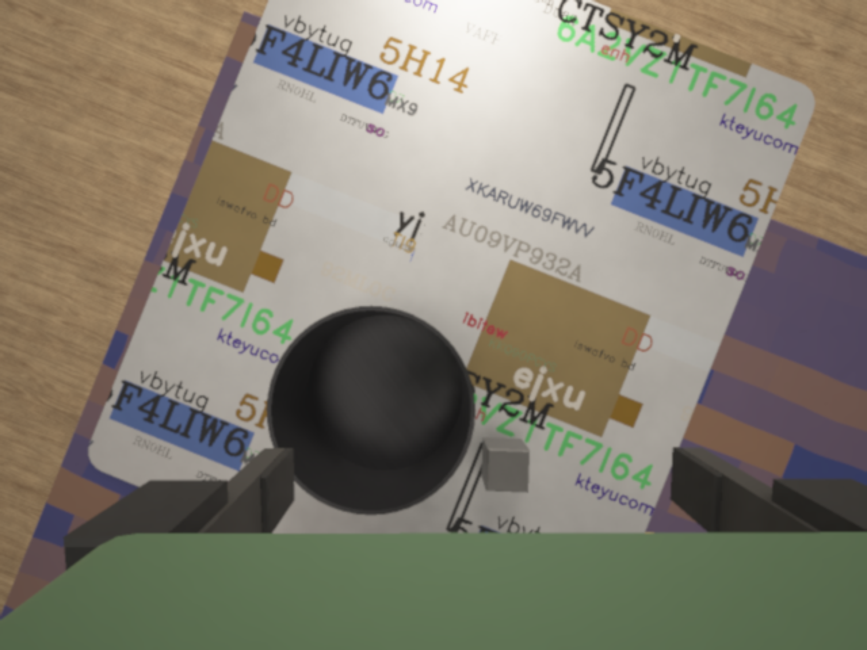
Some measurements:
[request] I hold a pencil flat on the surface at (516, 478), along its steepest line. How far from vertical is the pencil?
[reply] 90 deg
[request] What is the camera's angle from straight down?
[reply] 1 deg
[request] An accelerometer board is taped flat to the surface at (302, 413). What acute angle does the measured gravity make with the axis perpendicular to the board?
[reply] 88 deg
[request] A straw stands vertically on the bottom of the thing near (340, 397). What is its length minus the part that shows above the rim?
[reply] 59 millimetres
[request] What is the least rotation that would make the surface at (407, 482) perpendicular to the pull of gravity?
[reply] 89 deg
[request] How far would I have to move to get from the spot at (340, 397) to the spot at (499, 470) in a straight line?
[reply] 118 millimetres
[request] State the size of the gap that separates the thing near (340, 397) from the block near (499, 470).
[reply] 18 millimetres
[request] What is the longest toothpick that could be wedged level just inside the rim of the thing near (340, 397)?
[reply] 111 millimetres
